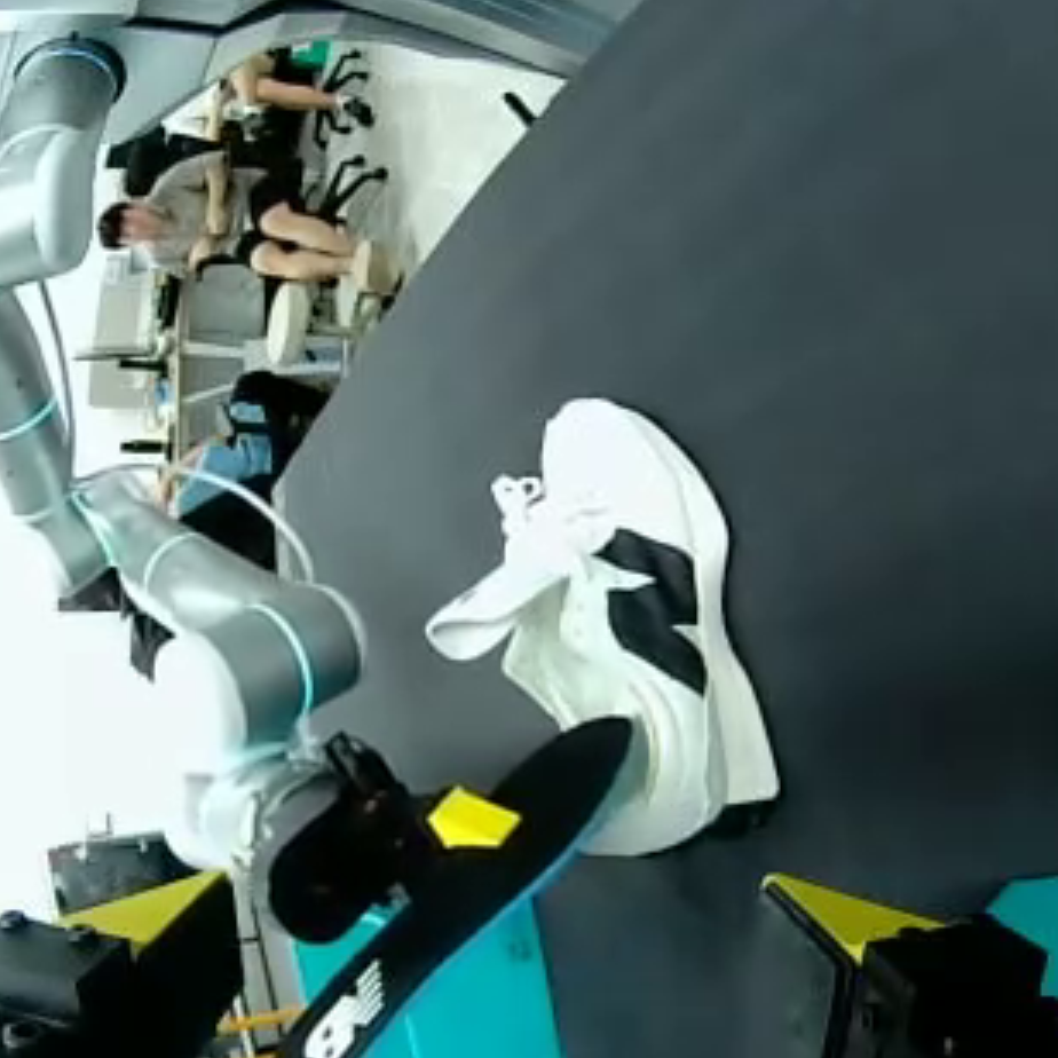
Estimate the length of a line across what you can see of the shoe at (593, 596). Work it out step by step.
Real size ≈ 25.0 cm
Endpoints: (504, 478), (749, 801)
Size in pixels = √((749 - 504)² + (801 - 478)²) = 405 px
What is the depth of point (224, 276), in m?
3.18
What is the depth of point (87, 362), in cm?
310.8
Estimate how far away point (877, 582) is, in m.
0.34
